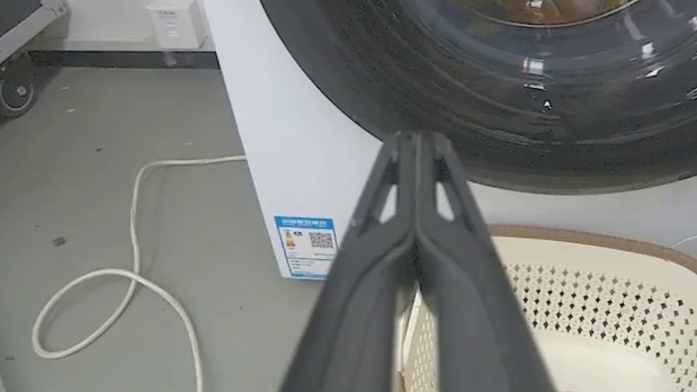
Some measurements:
The real-world distance between the spot at (684, 267) and the white washing machine at (292, 162) is approximately 40.6 cm.
The z-distance from the camera to the white washing machine at (292, 162) is 58.6 cm.
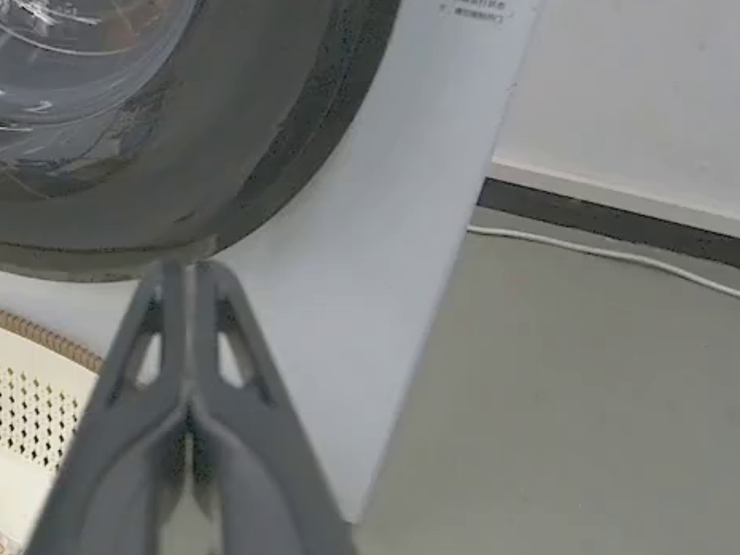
The real-world distance between the spot at (250, 13) and the white washing machine at (428, 150) is approximately 12.2 cm.
The z-distance from the camera to the white washing machine at (428, 150) is 42.6 cm.
